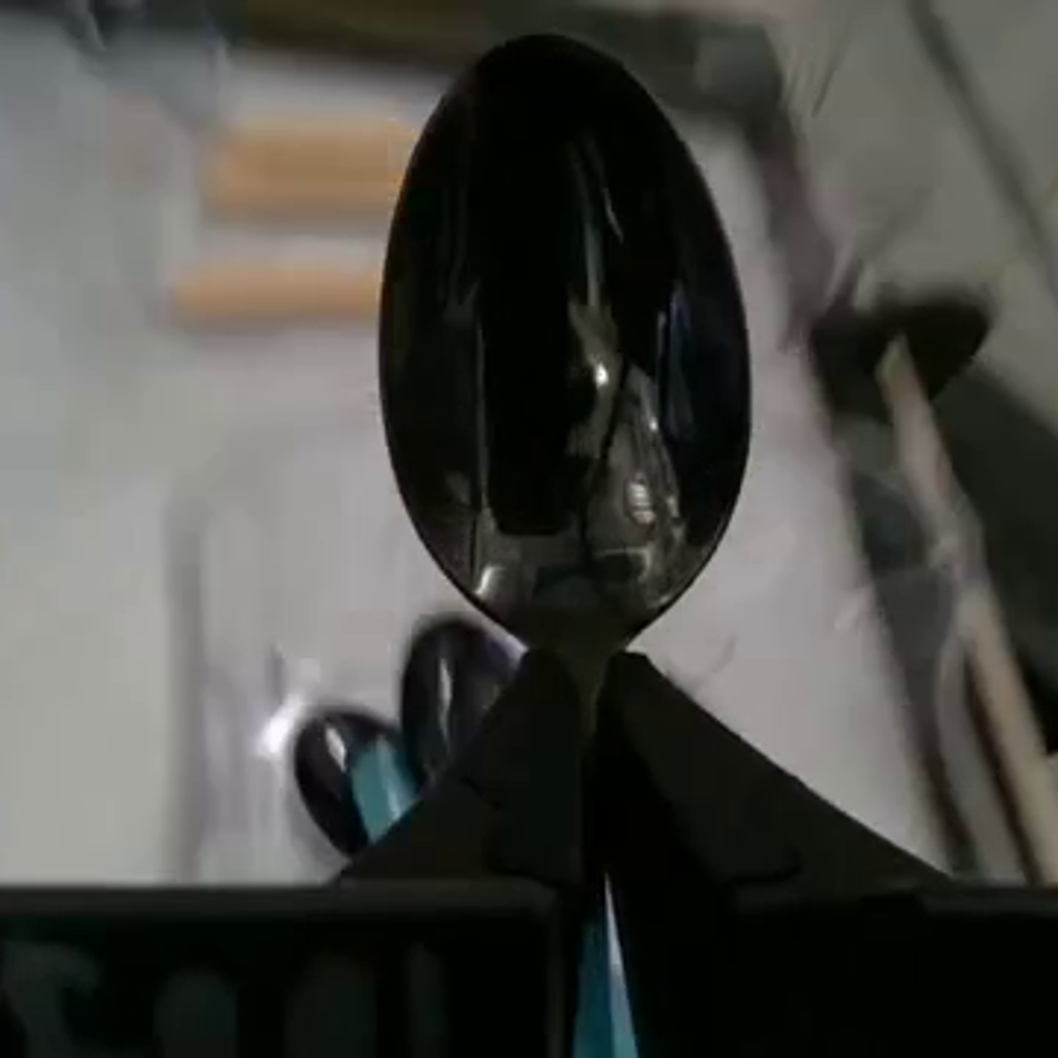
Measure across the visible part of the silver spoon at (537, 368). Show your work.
True size ~ 4.5 cm
Opposite edges: (380, 368), (747, 368)
Size in the image = 747 - 380 = 367 px
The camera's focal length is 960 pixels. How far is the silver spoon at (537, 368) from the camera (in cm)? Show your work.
Distance = focal length * true size / size in the image = 960 * 4.5 / 367 = 11.8 cm
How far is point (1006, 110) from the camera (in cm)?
203.8
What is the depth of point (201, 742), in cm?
26.1
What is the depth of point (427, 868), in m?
0.061
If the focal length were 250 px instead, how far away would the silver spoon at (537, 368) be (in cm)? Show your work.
Distance = focal length * true size / size in the image = 250 * 4.5 / 367 = 3.1 cm
